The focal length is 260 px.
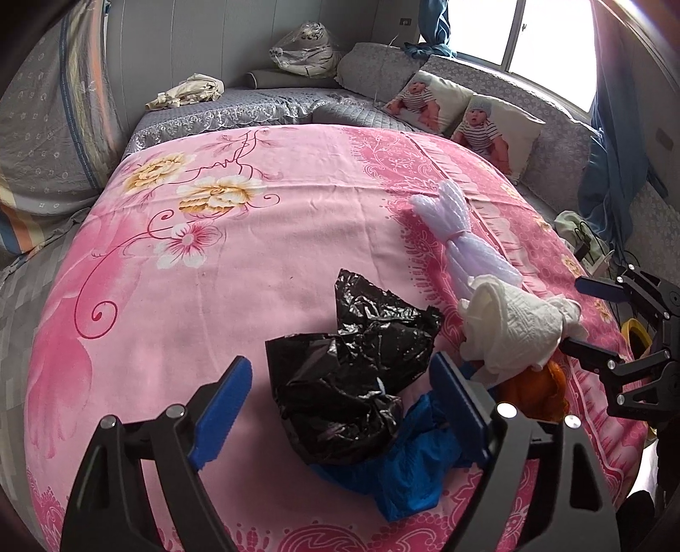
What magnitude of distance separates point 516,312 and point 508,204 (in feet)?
0.98

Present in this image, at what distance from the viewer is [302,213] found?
240 millimetres

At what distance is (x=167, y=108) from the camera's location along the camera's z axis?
1007mm

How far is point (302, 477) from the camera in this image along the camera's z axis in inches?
4.32

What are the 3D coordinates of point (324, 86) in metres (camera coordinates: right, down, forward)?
(-0.129, -1.597, 1.601)

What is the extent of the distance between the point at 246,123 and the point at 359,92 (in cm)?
103.0

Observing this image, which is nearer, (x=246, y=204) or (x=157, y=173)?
(x=246, y=204)

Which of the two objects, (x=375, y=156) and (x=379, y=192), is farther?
(x=375, y=156)

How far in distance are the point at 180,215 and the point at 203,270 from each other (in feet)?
0.29

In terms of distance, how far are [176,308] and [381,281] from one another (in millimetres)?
159

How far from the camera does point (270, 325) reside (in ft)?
0.55

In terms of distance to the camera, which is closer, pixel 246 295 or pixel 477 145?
pixel 246 295

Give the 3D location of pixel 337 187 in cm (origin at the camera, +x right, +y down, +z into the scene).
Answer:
(-0.3, -11.5, 27.8)

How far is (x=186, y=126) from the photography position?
86.5 centimetres

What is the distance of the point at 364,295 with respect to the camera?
16.7cm

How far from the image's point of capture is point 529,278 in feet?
0.80

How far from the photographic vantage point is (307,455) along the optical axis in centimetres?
9.0

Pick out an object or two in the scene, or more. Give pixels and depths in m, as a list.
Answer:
- crumpled black plastic bag [361, 361]: 0.116 m
- blue plastic bag [420, 467]: 0.097 m
